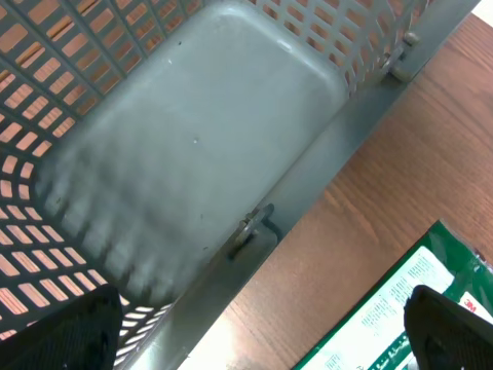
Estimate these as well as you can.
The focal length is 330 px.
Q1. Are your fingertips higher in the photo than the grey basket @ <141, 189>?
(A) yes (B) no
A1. (B) no

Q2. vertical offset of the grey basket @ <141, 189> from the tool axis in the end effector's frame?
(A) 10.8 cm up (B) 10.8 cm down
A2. (B) 10.8 cm down

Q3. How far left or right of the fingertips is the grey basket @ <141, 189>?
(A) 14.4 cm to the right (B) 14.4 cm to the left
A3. (B) 14.4 cm to the left

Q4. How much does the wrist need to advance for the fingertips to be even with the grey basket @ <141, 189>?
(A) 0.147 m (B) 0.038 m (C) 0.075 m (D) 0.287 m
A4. (D) 0.287 m

